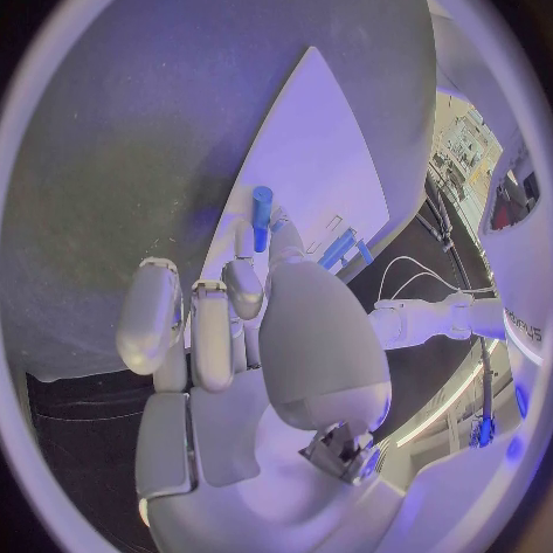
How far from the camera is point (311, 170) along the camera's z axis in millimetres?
117

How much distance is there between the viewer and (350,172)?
14.0 cm

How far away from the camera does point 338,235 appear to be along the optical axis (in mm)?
199

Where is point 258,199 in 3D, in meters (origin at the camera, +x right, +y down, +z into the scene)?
(-0.012, -0.043, 0.104)

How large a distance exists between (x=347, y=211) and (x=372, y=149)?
0.251 ft

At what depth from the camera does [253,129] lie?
0.078 m

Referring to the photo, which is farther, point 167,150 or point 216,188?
point 216,188

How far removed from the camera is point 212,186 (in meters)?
0.094

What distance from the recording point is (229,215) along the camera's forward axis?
0.373 feet

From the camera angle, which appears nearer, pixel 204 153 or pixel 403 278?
pixel 204 153

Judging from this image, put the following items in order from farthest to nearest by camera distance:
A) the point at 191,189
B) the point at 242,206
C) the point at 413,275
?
the point at 413,275
the point at 242,206
the point at 191,189

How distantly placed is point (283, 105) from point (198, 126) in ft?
0.159

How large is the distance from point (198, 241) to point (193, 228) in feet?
0.045

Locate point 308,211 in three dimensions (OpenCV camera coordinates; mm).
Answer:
(33, -54, 156)

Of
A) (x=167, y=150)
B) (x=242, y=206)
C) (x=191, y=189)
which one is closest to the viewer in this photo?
(x=167, y=150)

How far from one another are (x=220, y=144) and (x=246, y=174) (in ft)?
0.079

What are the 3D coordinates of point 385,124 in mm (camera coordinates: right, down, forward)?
(112, -123, 109)

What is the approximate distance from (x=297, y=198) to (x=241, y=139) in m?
0.069

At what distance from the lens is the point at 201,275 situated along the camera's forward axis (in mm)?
151

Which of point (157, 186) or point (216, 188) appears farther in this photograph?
point (216, 188)

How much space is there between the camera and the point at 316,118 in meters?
0.084

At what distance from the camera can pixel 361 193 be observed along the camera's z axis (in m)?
0.182

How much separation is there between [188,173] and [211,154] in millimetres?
16
